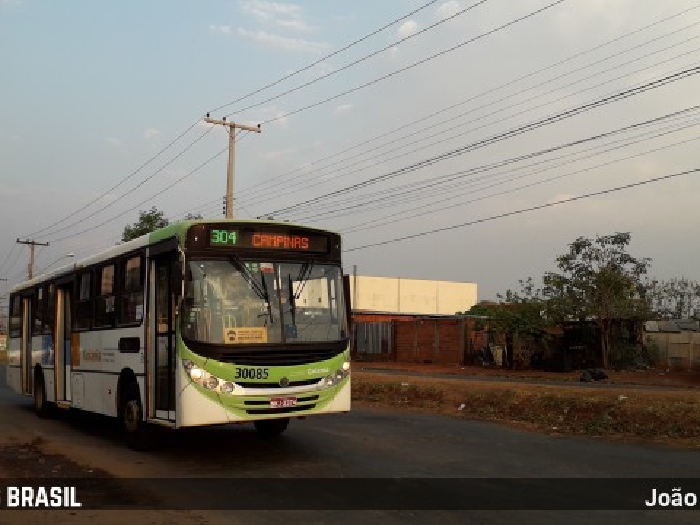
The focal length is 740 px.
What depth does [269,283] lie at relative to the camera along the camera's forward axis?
10.3 meters

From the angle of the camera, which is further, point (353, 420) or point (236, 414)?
point (353, 420)

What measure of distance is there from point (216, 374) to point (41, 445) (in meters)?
4.69

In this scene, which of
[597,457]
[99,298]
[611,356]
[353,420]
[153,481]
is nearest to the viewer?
[153,481]

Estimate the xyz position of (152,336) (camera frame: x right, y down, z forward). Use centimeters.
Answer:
(-285, 106, 1060)

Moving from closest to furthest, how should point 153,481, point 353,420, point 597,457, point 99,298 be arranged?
point 153,481 → point 597,457 → point 99,298 → point 353,420

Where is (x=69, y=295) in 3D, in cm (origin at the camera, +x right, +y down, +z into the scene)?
(-572, 67, 1494)

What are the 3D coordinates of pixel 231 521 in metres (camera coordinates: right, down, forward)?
(-1.14, 2.48, 7.06)

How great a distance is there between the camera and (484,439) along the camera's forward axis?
41.3 feet

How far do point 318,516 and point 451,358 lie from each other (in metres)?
32.2

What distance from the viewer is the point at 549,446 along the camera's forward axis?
11.8 m

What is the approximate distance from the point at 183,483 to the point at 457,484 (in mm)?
3269

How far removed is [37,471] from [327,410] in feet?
13.0

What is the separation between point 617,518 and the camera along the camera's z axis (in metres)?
7.16

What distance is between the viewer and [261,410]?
977 centimetres

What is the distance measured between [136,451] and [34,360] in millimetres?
7287

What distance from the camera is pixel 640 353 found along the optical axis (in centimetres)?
3154

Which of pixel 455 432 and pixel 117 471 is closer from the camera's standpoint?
pixel 117 471

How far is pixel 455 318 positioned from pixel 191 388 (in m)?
31.2

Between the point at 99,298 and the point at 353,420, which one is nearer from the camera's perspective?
the point at 99,298

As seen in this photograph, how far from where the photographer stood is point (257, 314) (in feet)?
32.7

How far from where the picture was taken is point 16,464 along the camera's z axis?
34.0 ft

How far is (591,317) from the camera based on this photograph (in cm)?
3203
